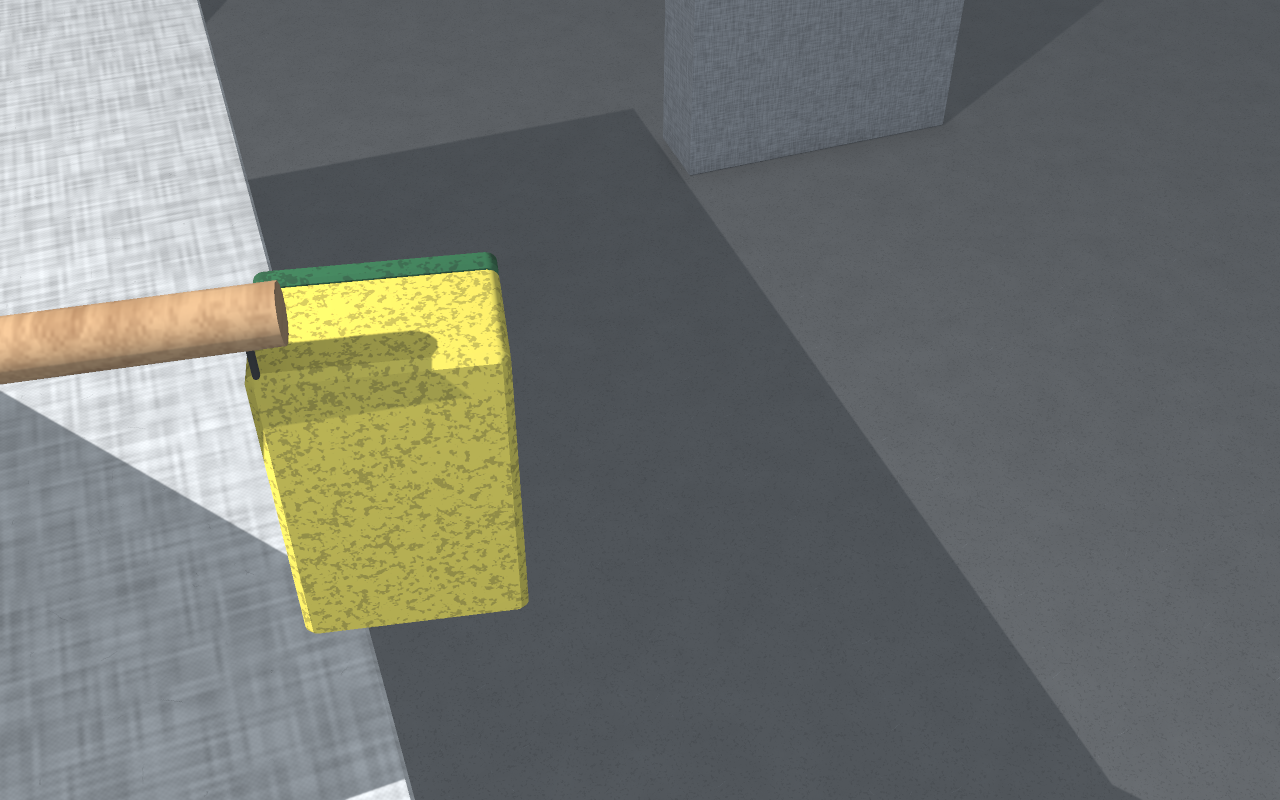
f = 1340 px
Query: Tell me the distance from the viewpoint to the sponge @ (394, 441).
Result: I'd estimate 0.30 m.
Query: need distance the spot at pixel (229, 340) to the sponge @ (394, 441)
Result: Just about 0.05 m.
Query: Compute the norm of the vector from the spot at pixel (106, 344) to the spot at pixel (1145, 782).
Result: I'd say 1.45 m.
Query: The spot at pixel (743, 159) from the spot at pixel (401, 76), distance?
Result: Somewhere around 0.73 m.
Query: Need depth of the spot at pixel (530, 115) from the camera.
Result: It's about 2.53 m away.
